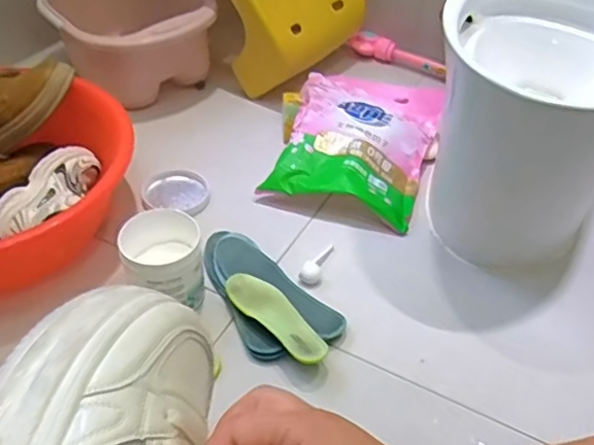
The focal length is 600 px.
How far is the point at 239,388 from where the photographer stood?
2.893ft

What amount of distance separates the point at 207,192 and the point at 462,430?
64.2 centimetres

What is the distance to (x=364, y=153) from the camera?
1.144 m

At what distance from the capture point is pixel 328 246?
105.8 centimetres

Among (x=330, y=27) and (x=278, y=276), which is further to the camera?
(x=330, y=27)

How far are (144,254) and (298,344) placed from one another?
29.0 centimetres

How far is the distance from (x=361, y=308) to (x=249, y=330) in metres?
0.183

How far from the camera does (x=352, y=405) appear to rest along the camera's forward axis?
0.865 meters

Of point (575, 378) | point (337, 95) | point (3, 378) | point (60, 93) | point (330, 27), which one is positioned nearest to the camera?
point (3, 378)

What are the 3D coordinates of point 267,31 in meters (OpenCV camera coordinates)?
(-0.063, -0.417, 1.298)

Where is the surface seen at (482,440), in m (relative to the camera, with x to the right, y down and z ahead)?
(0.258, 0.304, 0.818)

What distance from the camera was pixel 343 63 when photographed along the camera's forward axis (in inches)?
63.10

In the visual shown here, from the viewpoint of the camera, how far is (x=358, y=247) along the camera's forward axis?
1053 millimetres

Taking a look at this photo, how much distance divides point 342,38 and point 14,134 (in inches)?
31.02

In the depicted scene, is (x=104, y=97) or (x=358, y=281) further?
(x=104, y=97)

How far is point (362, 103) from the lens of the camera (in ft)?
4.189

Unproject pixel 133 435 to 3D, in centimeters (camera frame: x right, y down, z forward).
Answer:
(-7.0, 9.2, 26.5)

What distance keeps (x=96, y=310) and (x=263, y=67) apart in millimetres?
1118

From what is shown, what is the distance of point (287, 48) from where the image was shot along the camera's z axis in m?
1.341

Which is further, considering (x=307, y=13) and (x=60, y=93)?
(x=307, y=13)

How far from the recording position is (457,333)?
3.077 ft

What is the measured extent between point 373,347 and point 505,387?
0.204 metres

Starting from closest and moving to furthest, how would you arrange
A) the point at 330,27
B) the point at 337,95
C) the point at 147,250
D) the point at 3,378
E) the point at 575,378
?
the point at 3,378 → the point at 575,378 → the point at 147,250 → the point at 337,95 → the point at 330,27
